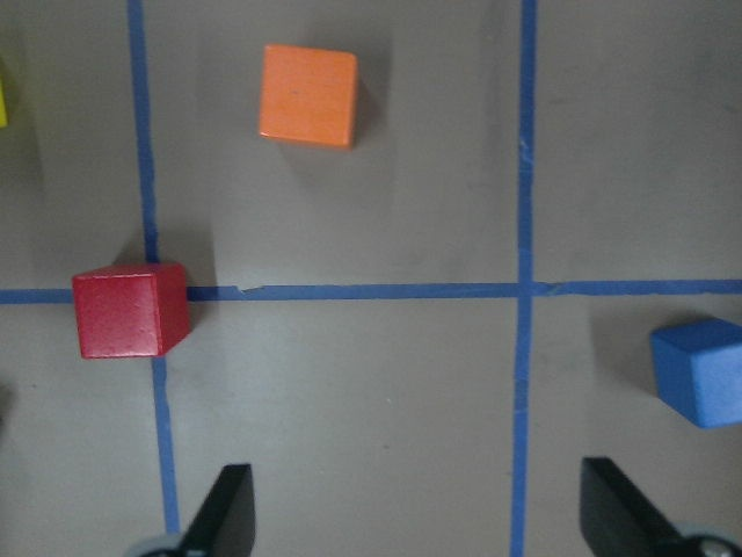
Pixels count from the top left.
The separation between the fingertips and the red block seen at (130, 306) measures 22 cm.
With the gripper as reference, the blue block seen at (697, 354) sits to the right.
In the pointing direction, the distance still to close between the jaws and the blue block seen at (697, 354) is 16 cm.
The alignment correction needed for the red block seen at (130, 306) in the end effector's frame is 15 cm to the left and 3 cm up.
